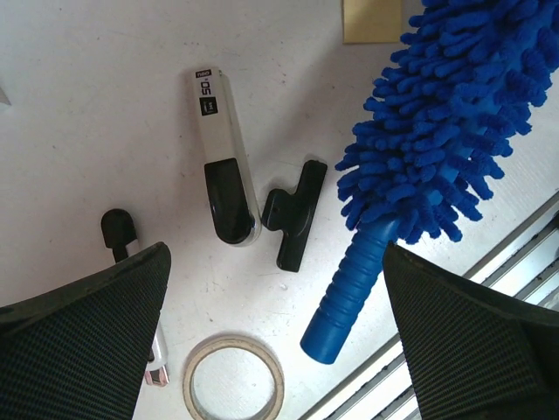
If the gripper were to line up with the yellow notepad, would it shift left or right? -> right
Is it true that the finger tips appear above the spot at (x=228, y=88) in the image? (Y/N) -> N
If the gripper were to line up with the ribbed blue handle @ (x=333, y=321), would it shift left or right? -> right
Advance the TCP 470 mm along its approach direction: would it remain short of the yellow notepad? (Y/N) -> N
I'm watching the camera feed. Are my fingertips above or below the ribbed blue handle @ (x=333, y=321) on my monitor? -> above
